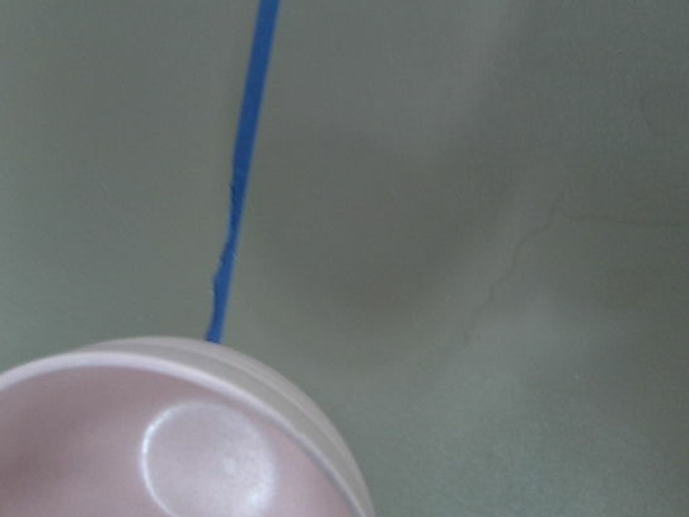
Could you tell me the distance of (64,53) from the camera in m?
0.30

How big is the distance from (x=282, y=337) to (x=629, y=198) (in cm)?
15.8

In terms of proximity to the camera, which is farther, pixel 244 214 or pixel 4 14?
pixel 4 14

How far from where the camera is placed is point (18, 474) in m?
0.18

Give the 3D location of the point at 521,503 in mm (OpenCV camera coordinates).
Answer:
(73, 101, 248)

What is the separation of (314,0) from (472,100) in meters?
0.08

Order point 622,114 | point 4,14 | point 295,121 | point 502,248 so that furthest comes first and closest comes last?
point 4,14 > point 295,121 > point 502,248 > point 622,114

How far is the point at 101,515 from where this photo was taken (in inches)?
7.67

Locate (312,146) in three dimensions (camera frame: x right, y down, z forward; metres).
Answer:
(-0.014, -0.049, 0.255)

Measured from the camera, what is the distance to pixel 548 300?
0.758 ft

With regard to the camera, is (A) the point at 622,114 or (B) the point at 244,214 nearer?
(A) the point at 622,114

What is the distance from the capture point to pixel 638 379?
8.81 inches

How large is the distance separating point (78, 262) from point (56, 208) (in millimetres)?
32

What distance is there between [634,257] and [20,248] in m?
0.32

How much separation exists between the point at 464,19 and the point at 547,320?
0.396 feet

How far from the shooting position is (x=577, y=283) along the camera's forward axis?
0.23m

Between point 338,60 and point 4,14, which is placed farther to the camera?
point 4,14

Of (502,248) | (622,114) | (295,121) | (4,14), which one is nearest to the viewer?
(622,114)

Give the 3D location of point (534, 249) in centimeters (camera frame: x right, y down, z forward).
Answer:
(7.3, -0.4, 23.0)

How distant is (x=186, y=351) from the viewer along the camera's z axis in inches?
7.26

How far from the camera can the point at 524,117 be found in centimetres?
22.3

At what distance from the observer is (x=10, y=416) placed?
17.0 centimetres

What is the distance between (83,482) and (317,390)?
0.11 metres
